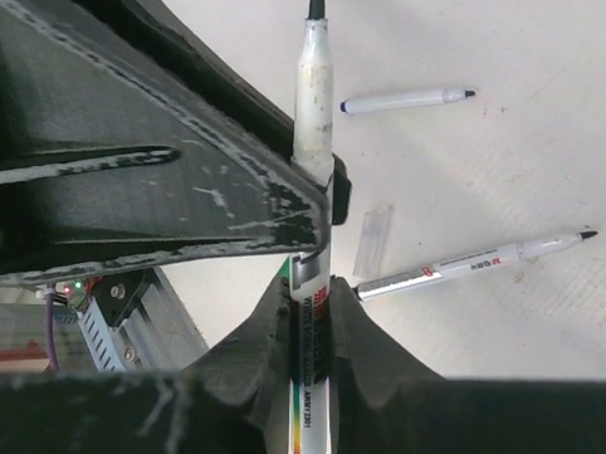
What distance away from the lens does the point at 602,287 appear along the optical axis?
0.221 m

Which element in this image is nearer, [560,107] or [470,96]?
[560,107]

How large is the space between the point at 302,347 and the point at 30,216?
73 millimetres

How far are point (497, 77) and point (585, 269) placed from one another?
114 millimetres

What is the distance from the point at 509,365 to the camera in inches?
9.44

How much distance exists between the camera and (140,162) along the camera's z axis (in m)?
0.105

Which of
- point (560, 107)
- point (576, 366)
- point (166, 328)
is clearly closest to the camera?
point (576, 366)

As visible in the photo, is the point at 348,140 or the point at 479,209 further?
the point at 348,140

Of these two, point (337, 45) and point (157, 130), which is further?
point (337, 45)

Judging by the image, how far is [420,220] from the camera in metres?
0.282

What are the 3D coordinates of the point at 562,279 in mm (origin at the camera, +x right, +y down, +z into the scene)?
(125, 25, 231)

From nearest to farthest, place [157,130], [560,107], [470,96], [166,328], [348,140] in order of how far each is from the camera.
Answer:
[157,130] < [560,107] < [470,96] < [348,140] < [166,328]

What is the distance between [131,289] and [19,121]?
0.344 meters

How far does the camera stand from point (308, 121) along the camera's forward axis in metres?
0.104

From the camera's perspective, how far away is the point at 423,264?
0.276 meters

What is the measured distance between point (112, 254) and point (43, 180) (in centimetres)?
2.4

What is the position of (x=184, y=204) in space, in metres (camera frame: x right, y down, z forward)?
(-0.026, -0.005, 0.108)

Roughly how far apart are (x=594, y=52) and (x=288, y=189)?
0.715 ft

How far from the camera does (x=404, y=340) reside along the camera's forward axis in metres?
0.276

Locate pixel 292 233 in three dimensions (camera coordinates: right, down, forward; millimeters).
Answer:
(-2, 1, 106)

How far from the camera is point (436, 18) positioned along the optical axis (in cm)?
29.7

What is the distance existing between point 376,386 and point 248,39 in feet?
1.238

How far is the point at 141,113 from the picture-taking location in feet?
0.334
